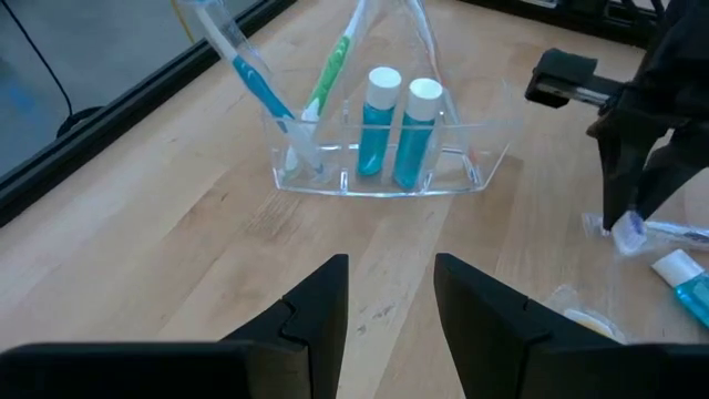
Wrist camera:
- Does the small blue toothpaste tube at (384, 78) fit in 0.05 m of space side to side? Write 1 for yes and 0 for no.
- 1
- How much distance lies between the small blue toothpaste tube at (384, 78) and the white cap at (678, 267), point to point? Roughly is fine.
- About 0.25 m.
